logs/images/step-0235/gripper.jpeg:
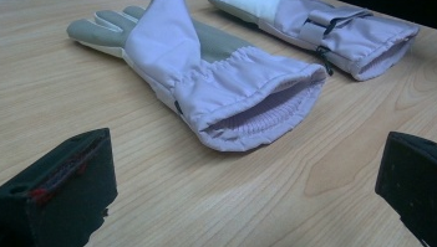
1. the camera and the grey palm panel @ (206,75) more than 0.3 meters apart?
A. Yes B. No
B.
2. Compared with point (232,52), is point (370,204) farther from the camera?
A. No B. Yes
A.
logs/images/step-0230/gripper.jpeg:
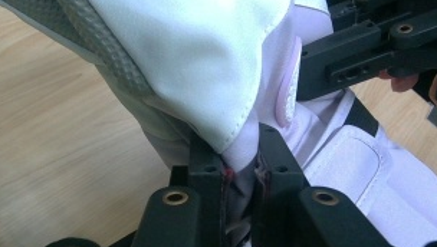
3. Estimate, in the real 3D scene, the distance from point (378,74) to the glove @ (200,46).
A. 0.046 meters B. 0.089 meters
B.
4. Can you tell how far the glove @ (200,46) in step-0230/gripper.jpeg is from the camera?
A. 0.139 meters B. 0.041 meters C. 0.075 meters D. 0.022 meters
C.
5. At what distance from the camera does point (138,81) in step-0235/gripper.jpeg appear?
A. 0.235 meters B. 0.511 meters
A.
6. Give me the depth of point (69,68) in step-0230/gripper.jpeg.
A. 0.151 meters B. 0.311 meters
B.
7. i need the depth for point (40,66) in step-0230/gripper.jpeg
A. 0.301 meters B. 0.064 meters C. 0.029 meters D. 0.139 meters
A.
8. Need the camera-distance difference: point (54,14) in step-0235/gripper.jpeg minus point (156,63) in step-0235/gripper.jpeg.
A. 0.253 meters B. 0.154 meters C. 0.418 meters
B.
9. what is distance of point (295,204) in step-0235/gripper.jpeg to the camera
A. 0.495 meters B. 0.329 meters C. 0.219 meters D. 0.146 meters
D.
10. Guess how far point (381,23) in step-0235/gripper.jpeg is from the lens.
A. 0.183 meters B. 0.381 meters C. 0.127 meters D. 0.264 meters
D.
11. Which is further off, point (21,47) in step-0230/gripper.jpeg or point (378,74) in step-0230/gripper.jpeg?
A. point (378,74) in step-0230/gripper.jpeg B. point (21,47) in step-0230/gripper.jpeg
B.
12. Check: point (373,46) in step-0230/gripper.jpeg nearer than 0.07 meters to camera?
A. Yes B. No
B.
